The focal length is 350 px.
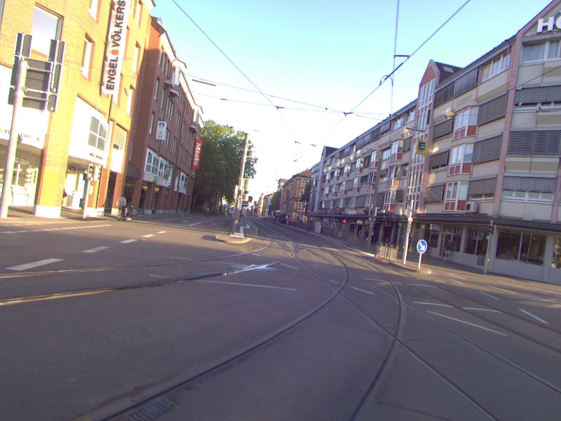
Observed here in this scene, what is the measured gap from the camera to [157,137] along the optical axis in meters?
36.2

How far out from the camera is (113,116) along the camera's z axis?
25.1 metres

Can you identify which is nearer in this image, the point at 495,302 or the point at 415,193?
the point at 495,302

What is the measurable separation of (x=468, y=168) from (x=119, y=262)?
28151 mm

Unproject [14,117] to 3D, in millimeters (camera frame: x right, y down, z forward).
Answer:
(-10836, -3613, 14820)

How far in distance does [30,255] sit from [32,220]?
9.52m

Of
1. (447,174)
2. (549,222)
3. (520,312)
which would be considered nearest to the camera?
(520,312)

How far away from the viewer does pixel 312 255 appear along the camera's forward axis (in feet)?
54.6

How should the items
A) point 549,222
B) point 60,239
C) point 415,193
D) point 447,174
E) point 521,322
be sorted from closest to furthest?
point 521,322, point 60,239, point 549,222, point 447,174, point 415,193

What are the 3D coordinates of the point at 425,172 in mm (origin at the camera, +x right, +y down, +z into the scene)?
(14408, -3634, 34400)

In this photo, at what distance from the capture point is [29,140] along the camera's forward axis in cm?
1726

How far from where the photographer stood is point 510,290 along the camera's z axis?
14227 millimetres

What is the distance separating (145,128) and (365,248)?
2272 cm

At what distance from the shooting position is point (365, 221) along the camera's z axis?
4779cm

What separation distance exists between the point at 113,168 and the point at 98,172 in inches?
193

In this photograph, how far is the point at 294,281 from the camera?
868 centimetres

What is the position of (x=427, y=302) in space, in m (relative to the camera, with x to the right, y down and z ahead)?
(3.63, 2.18, 8.45)

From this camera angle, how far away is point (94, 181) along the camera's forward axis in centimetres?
2370

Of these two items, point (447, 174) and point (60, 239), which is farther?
point (447, 174)

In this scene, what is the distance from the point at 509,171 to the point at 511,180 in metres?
0.66

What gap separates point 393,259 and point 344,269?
6420 mm

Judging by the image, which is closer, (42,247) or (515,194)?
(42,247)

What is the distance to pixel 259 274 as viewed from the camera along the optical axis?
29.8 ft
